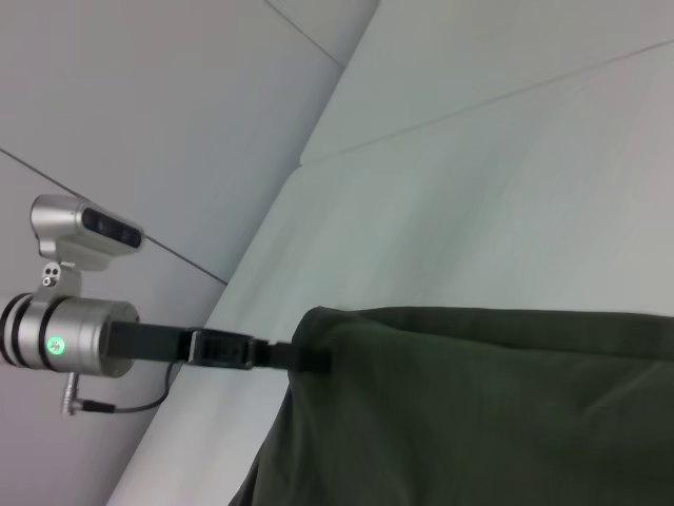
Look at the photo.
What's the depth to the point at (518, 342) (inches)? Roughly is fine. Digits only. 15
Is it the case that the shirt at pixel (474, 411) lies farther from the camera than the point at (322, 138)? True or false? False.
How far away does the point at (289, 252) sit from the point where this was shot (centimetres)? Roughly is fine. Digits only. 78
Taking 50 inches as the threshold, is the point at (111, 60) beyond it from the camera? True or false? False.
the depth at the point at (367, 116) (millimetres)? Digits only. 816
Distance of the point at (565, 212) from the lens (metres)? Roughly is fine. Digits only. 0.42
